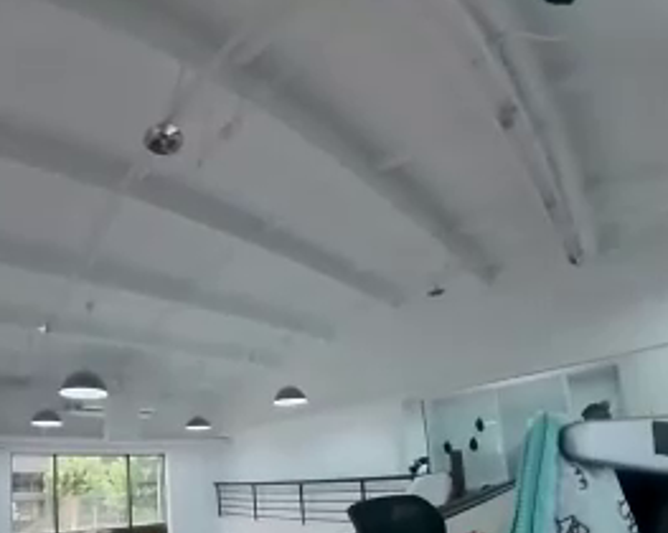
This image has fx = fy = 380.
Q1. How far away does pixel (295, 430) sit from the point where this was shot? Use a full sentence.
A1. The camera is separated from pixel (295, 430) by 6.12 metres.

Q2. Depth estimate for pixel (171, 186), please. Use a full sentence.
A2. From where the picture was taken, pixel (171, 186) is about 3.44 metres away.

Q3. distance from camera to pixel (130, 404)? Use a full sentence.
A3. The distance between the lens and pixel (130, 404) is 5.71 metres.

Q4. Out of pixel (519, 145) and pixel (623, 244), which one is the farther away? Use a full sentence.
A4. Of pixel (519, 145) and pixel (623, 244), the one sitting further away is pixel (623, 244).

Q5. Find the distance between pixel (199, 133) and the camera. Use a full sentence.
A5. Judging by eye, pixel (199, 133) is 2.96 metres from the camera.

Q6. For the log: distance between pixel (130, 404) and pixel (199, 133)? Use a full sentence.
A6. The real-world distance between pixel (130, 404) and pixel (199, 133) is approximately 4.93 metres.

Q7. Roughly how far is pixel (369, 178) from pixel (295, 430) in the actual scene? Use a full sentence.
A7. A straight line from pixel (369, 178) to pixel (295, 430) would be 4.57 metres long.

